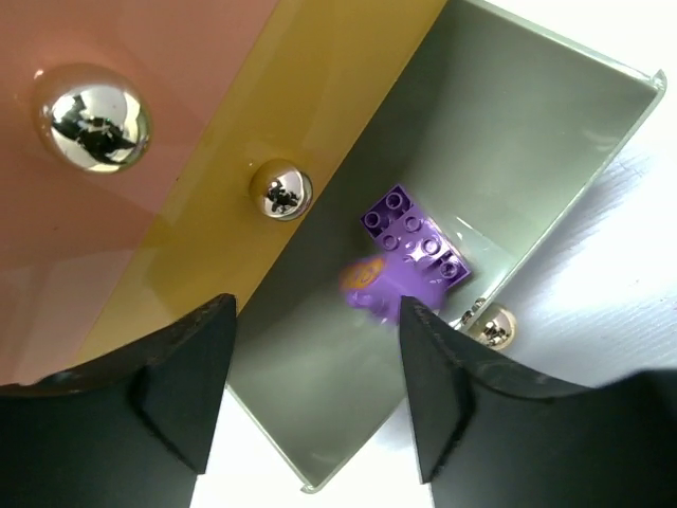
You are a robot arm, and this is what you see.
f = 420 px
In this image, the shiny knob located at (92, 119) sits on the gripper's left.
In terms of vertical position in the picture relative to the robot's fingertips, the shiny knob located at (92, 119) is further up.
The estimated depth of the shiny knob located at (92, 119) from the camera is 85 mm.
